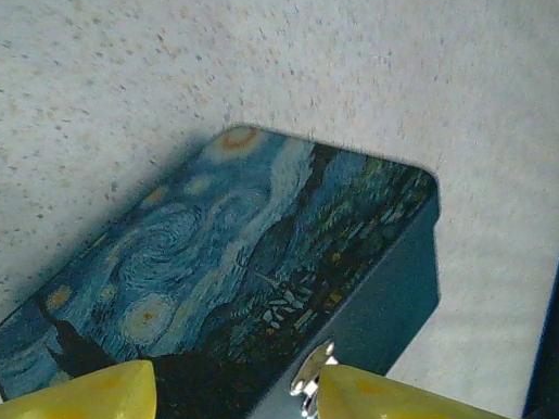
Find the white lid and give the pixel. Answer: I don't see any white lid in this image.
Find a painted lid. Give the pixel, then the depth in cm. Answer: (208, 253), 17.3cm
